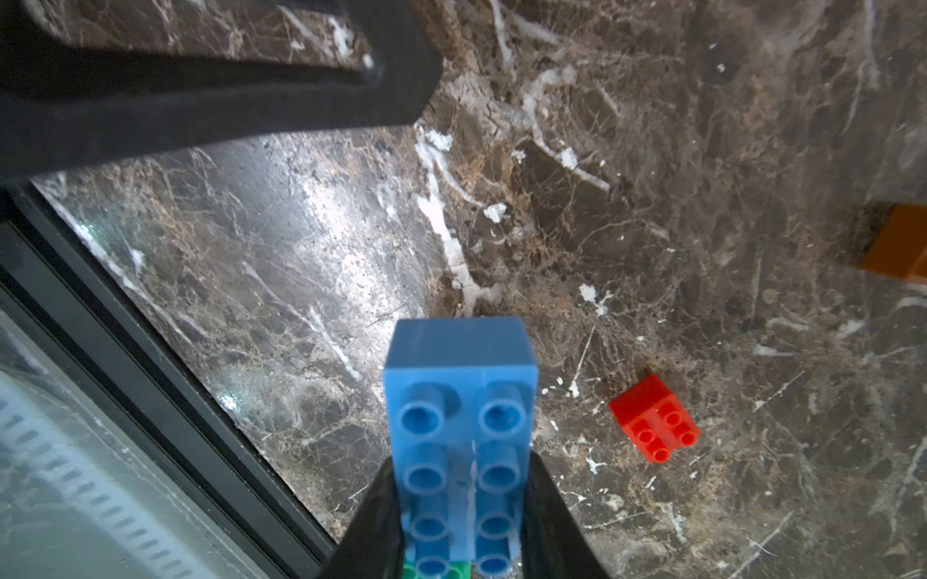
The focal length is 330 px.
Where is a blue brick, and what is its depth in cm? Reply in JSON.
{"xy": [461, 368], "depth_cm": 6.7}
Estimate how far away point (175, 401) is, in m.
0.19
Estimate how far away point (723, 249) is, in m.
0.16
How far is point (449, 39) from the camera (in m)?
0.13
